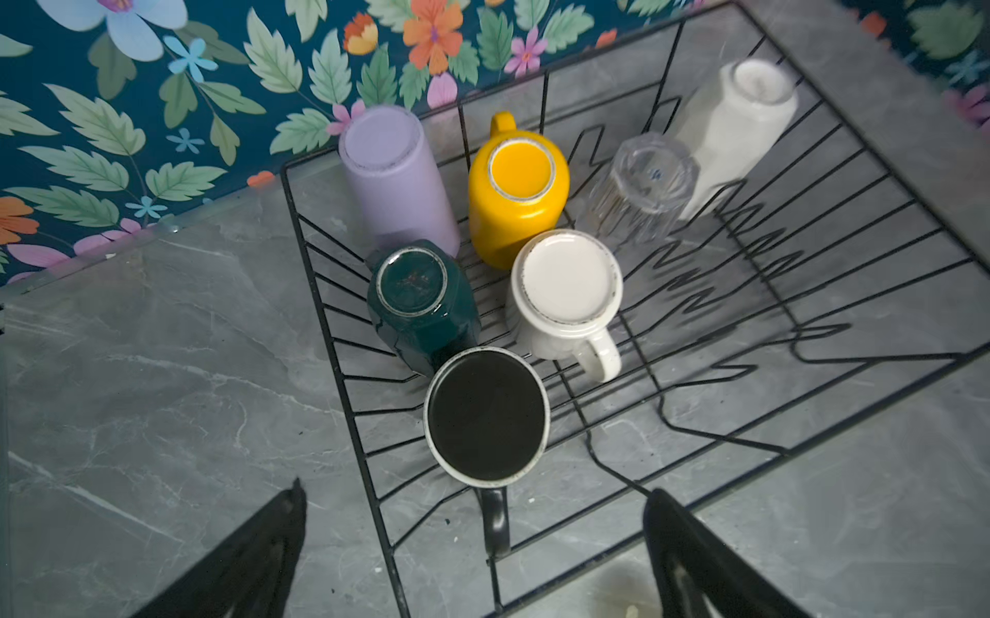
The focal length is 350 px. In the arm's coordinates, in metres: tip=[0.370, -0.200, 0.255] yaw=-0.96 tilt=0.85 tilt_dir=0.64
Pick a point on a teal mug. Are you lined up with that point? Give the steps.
Teal mug: pixel (421, 299)
Spot straight below the gripper: (476, 486)
Error right in the picture ≈ -0.035 m
Error up in the picture ≈ 0.102 m
Picture right, in the arm's axes = (cos(yaw), sin(yaw)) = (cos(-0.96), sin(-0.96)) = (0.574, -0.819)
Picture up, in the arm's axes = (-sin(yaw), cos(yaw)) = (0.819, 0.574)
Move = error right × picture right + error up × picture up = -0.035 × (0.574, -0.819) + 0.102 × (0.819, 0.574) = (0.063, 0.087) m
New position = tip + move = (0.370, -0.200) + (0.063, 0.087) = (0.433, -0.113) m
Distance to move = √(0.063² + 0.087²) = 0.107 m
Lined up (within 0.02 m)? 0.107 ≥ 0.02, so no
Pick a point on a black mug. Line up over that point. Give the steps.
Black mug: pixel (488, 417)
Spot straight below the gripper: (476, 486)
Error right in the picture ≈ 0.007 m
Error up in the picture ≈ 0.036 m
Picture right, in the arm's axes = (cos(yaw), sin(yaw)) = (cos(-0.96), sin(-0.96)) = (0.574, -0.819)
Picture up, in the arm's axes = (-sin(yaw), cos(yaw)) = (0.819, 0.574)
Move = error right × picture right + error up × picture up = 0.007 × (0.574, -0.819) + 0.036 × (0.819, 0.574) = (0.034, 0.015) m
New position = tip + move = (0.370, -0.200) + (0.034, 0.015) = (0.404, -0.185) m
Distance to move = √(0.034² + 0.015²) = 0.037 m
Lined up to begin with (within 0.02 m)? 0.037 ≥ 0.02, so no
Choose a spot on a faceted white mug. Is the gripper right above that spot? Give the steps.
Faceted white mug: pixel (733, 122)
Spot straight below the gripper: (476, 486)
Error right in the picture ≈ 0.199 m
Error up in the picture ≈ 0.238 m
Picture right, in the arm's axes = (cos(yaw), sin(yaw)) = (cos(-0.96), sin(-0.96)) = (0.574, -0.819)
Picture up, in the arm's axes = (-sin(yaw), cos(yaw)) = (0.819, 0.574)
Move = error right × picture right + error up × picture up = 0.199 × (0.574, -0.819) + 0.238 × (0.819, 0.574) = (0.309, -0.026) m
New position = tip + move = (0.370, -0.200) + (0.309, -0.026) = (0.679, -0.226) m
Distance to move = √(0.309² + (-0.026)²) = 0.310 m
Lined up (within 0.02 m)? 0.310 ≥ 0.02, so no
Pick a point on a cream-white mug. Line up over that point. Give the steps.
Cream-white mug: pixel (567, 289)
Spot straight below the gripper: (476, 486)
Error right in the picture ≈ 0.067 m
Error up in the picture ≈ 0.122 m
Picture right, in the arm's axes = (cos(yaw), sin(yaw)) = (cos(-0.96), sin(-0.96)) = (0.574, -0.819)
Picture up, in the arm's axes = (-sin(yaw), cos(yaw)) = (0.819, 0.574)
Move = error right × picture right + error up × picture up = 0.067 × (0.574, -0.819) + 0.122 × (0.819, 0.574) = (0.138, 0.015) m
New position = tip + move = (0.370, -0.200) + (0.138, 0.015) = (0.508, -0.185) m
Distance to move = √(0.138² + 0.015²) = 0.139 m
Lined up to begin with (within 0.02 m)? 0.139 ≥ 0.02, so no
